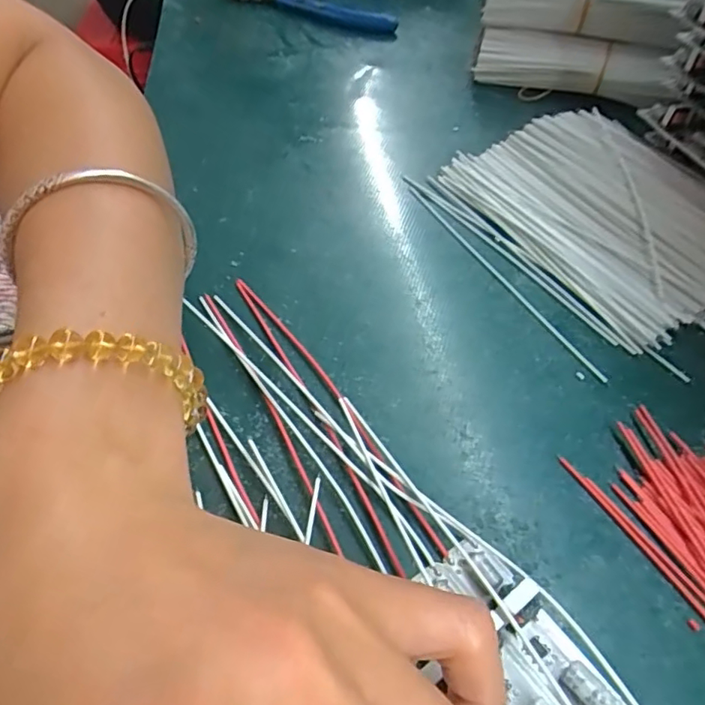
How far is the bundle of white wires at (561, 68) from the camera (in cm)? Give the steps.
Edges: (477, 53), (672, 83)
True size ≈ 11.4 cm
Apparent size = sqrt((672 - 477)^2 + (83 - 53)^2) = 197 px
Focal length ≈ 560 px
Depth = focal length * true size / apparent size = 560 * 11.4 / 197 = 32.4 cm
